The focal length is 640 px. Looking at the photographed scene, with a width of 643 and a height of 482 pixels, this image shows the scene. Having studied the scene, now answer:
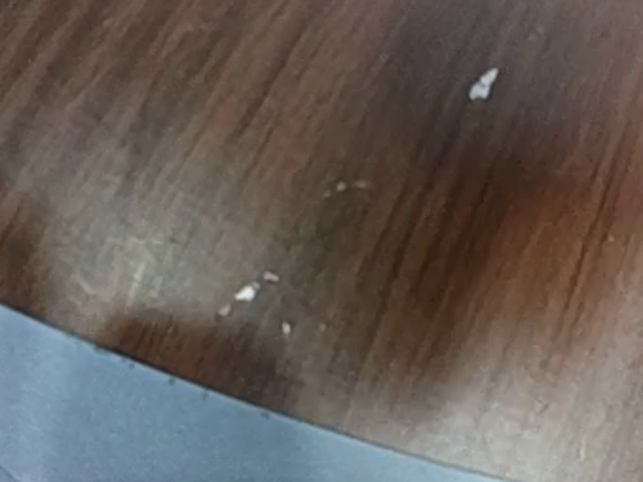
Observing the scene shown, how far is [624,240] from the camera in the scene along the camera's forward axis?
0.123 metres

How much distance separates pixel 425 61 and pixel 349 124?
21 millimetres

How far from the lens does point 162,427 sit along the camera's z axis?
3.69 inches

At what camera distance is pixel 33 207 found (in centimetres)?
9.5

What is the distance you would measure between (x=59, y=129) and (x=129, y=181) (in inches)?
0.58

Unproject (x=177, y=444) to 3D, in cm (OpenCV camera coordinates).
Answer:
(-2.3, 3.1, 9.4)

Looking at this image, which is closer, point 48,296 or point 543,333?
point 48,296

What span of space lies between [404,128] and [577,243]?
0.042m

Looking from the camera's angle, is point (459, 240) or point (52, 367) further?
point (459, 240)

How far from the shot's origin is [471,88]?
0.119 metres

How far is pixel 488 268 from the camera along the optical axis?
4.46 inches

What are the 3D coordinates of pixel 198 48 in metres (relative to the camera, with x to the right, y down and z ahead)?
(-0.022, -0.033, 0.106)

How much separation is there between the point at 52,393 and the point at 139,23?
0.063 meters

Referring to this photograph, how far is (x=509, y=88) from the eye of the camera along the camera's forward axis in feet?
0.399

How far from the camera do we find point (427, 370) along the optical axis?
0.350 ft

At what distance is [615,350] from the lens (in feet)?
0.386

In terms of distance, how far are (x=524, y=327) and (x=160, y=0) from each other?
89 millimetres

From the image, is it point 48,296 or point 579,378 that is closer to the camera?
point 48,296

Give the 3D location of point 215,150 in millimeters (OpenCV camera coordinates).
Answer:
(-18, -15, 104)

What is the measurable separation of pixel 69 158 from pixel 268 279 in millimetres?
38

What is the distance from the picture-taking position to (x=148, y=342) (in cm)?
9.6
